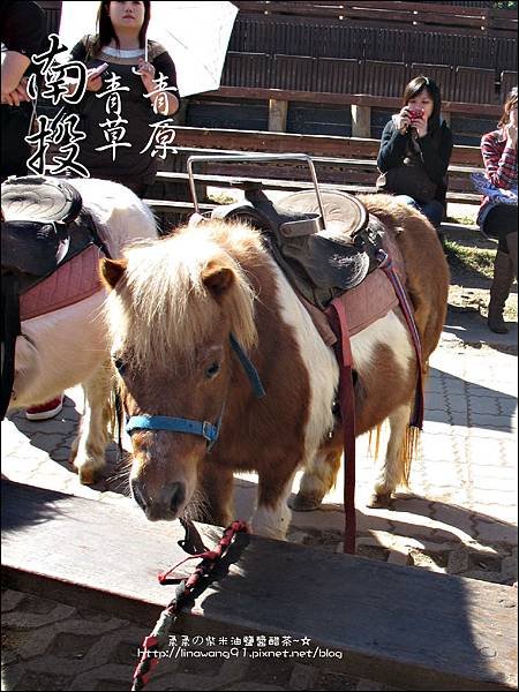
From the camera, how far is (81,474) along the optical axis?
12.6ft

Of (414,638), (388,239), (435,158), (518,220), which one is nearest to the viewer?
(518,220)

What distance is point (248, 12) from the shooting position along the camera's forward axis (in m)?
10.7

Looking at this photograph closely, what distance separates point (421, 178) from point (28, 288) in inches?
150

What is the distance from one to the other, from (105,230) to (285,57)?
867 cm

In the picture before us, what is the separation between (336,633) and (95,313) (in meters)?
1.67

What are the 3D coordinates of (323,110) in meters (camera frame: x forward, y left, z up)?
(11.87, -0.89, 3.28)

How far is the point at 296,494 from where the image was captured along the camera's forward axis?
3.68 m

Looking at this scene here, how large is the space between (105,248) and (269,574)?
5.28ft

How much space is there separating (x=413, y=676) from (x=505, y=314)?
515 centimetres

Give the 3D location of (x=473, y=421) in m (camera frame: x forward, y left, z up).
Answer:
(4.76, -1.19, -0.42)

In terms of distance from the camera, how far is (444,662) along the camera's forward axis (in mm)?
1710

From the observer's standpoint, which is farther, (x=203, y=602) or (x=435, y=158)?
(x=435, y=158)

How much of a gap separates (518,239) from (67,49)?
12.9 ft

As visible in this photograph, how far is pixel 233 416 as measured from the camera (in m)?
2.32

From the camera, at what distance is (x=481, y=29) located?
8.67 meters

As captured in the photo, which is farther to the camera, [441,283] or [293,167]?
[293,167]

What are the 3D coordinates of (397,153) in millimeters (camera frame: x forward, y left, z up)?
(5875, -950, 1323)

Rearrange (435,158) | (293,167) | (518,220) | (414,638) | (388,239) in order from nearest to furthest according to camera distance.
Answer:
1. (518,220)
2. (414,638)
3. (388,239)
4. (435,158)
5. (293,167)

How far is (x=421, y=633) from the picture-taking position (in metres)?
1.81

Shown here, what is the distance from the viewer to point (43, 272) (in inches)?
112

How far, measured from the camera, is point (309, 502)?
11.8 feet

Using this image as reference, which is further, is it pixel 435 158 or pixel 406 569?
pixel 435 158
